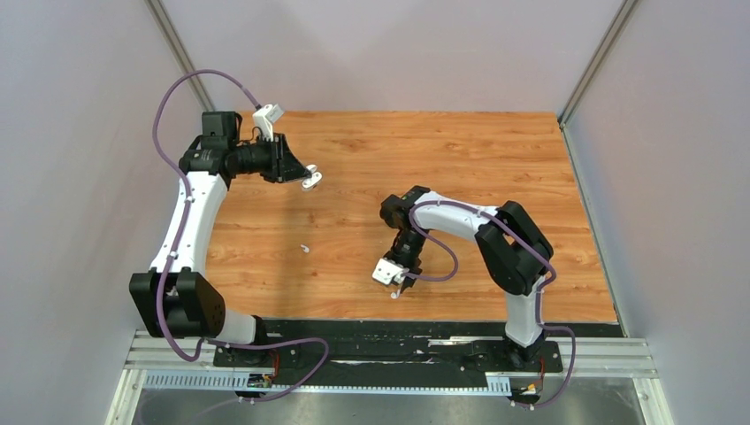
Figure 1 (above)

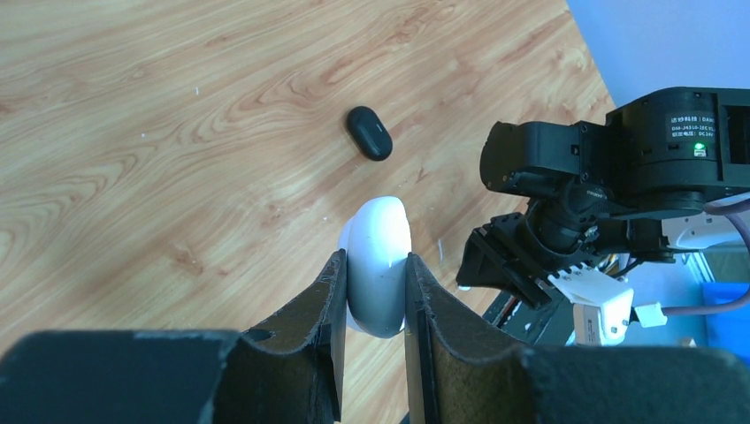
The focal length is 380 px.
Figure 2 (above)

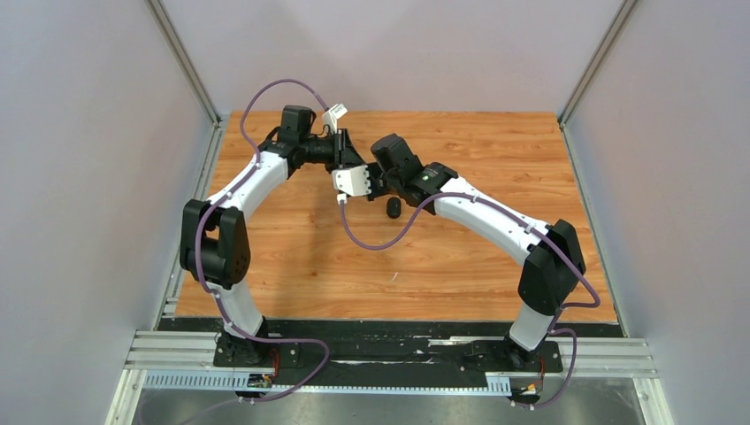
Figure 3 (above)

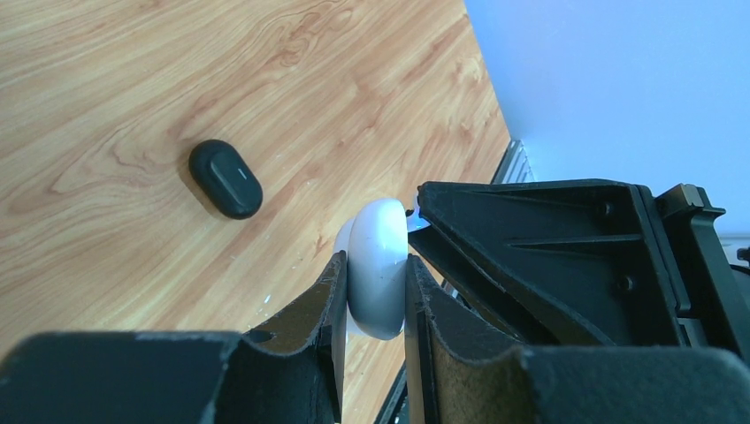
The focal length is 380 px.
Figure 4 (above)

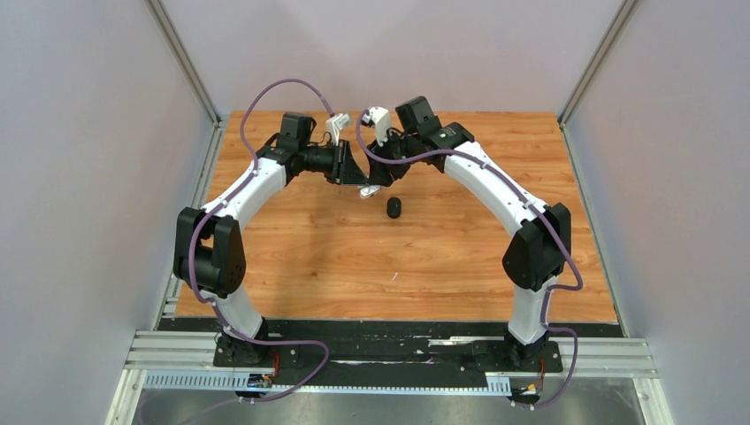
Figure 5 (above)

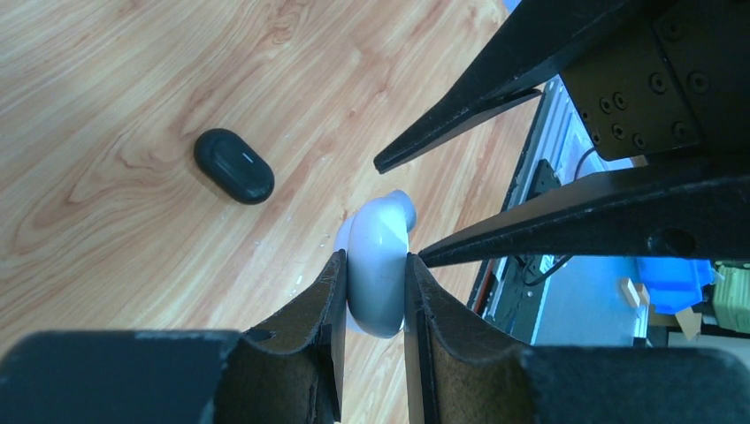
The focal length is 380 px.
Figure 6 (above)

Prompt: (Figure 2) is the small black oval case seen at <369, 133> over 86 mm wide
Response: No.

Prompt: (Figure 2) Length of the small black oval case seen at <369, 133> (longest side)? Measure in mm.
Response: Around 67 mm.

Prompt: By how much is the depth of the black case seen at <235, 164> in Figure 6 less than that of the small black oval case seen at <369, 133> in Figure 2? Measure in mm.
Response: 141 mm.

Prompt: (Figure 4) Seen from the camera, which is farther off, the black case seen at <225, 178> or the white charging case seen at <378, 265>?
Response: The black case.

